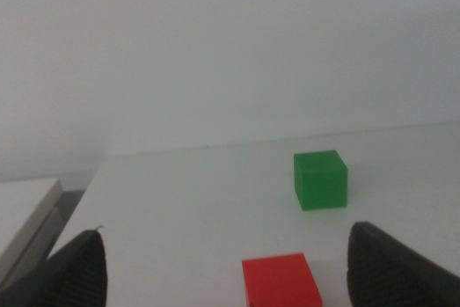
(1) From the camera's point of view, is the green cube at pixel (320, 179) or the red cube at pixel (281, 282) farther away? Answer in a sentence.
Solution: Of the red cube at pixel (281, 282) and the green cube at pixel (320, 179), the more distant from the viewpoint is the green cube.
(2) From this photo, how wide is the green cube at pixel (320, 179) in centimeters? Answer in a sentence.
Solution: The green cube at pixel (320, 179) has a width of 6 cm.
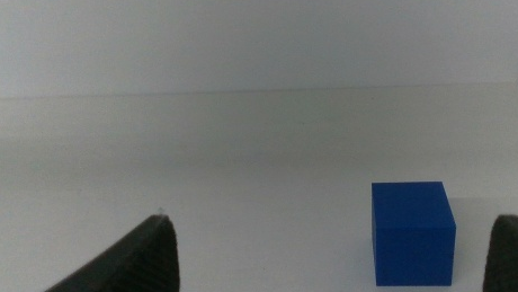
(3) From this photo, how wide is the blue cube in centimeters? Tell me briefly.
Solution: The blue cube has a width of 5 cm.
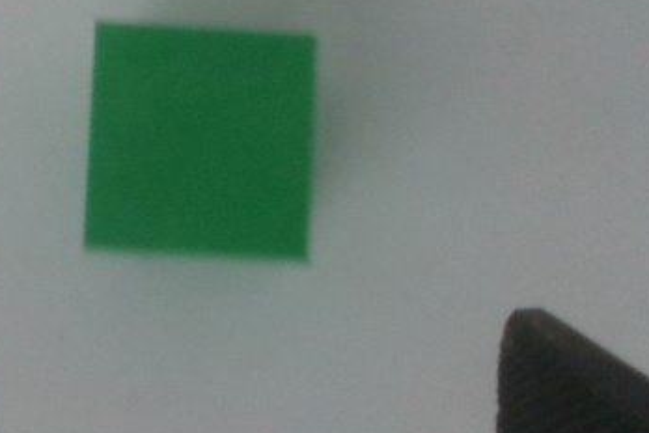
(4) From this photo, how wide is the cube in centimeters? Tell me briefly.
Solution: The cube has a width of 5 cm.
